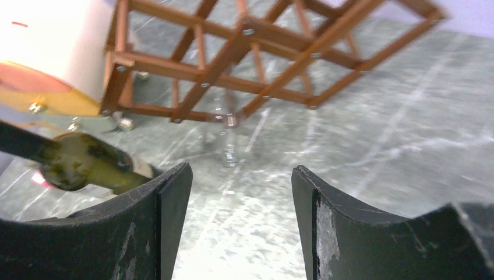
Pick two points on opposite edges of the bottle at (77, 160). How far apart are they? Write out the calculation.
True size ≈ 7.0 cm
Opposite edges: (73, 190), (82, 133)
Apparent size = √((82 - 73)² + (190 - 133)²) = 58 px
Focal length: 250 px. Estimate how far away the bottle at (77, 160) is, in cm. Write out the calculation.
Distance from the camera = focal length × true size / apparent size = 250 × 7.0 / 58 = 30.2 cm
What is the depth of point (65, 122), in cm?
48.8
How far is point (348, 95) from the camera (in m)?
0.467
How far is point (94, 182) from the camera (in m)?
0.311
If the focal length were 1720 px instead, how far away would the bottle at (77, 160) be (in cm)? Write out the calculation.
Distance from the camera = focal length × true size / apparent size = 1720 × 7.0 / 58 = 207.6 cm
